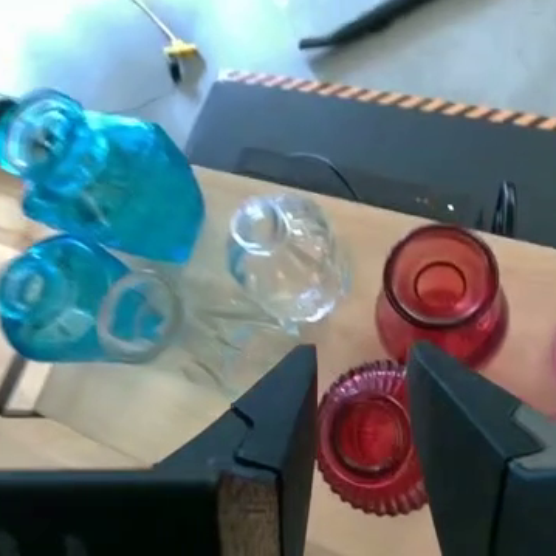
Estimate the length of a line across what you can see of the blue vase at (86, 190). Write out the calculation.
Physical size ~ 6.6 cm
Endpoints: (73, 233), (111, 115)
Size in pixels = sqrt((111 - 73)**2 + (233 - 115)**2) = 124 px
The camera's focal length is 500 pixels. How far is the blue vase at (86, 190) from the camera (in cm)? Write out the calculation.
Distance = focal length * physical size / size in pixels = 500 * 6.6 / 124 = 26.6 cm
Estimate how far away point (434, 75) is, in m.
1.48
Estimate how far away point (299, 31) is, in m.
1.66
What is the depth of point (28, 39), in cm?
200.3
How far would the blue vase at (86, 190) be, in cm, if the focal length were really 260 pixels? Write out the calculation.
Distance = focal length * physical size / size in pixels = 260 * 6.6 / 124 = 13.8 cm
